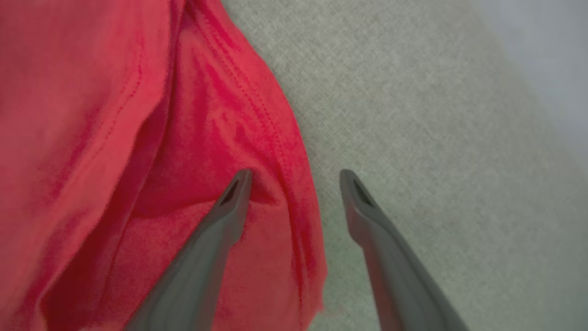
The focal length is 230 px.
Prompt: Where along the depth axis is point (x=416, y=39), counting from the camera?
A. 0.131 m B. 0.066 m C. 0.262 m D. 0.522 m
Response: A.

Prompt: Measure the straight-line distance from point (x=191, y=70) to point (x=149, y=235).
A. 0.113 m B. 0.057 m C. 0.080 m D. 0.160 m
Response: C.

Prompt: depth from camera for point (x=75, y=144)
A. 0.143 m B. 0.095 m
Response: B.

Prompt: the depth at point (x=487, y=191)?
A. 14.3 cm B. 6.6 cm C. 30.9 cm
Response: A.

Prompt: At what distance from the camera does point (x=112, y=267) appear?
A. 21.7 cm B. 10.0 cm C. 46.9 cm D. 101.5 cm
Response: B.

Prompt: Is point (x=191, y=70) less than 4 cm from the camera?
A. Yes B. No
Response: B.

